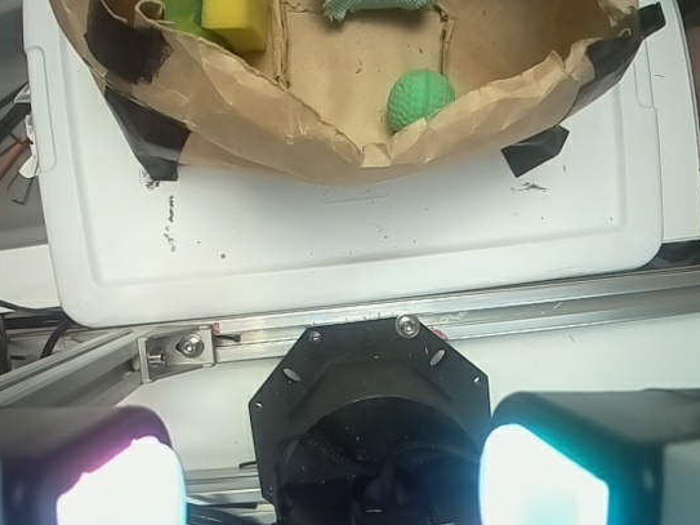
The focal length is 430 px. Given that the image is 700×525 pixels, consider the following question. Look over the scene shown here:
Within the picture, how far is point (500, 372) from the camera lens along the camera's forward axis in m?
0.285

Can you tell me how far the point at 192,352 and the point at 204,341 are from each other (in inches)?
0.47

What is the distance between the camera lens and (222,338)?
10.86 inches

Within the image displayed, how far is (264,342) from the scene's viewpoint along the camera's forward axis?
10.93 inches

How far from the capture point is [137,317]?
27.1cm

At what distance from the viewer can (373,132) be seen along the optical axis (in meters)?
0.268

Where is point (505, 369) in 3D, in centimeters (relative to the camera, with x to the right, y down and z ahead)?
(10.4, 7.1, 28.5)

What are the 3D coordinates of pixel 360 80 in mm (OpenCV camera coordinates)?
(7, -113, 269)

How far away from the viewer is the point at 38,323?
0.911 feet

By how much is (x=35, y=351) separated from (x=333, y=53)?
290mm

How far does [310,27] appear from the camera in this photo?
0.268 metres

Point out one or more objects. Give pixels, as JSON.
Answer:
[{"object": "metal rail", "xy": [543, 307]}]

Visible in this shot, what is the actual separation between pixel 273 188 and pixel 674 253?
27.6cm

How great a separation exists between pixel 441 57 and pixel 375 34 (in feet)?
0.144

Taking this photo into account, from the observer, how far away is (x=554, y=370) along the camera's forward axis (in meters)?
0.287
